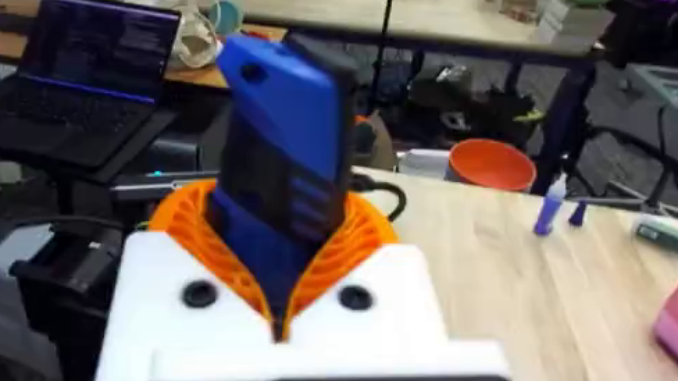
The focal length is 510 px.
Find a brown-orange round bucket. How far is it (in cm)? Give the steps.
Pixel: (486, 164)
Edge pixels: (449, 156), (535, 171)
Size in the image = √((535 − 449)² + (171 − 156)²) = 87 px
Real size ≈ 15.1 cm
Distance from the camera = focal length × real size ÷ size in the image = 510 × 15.1 ÷ 87 = 88.5 cm
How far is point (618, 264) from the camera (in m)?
0.708
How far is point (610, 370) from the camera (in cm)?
55.8
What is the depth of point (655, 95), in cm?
300.2
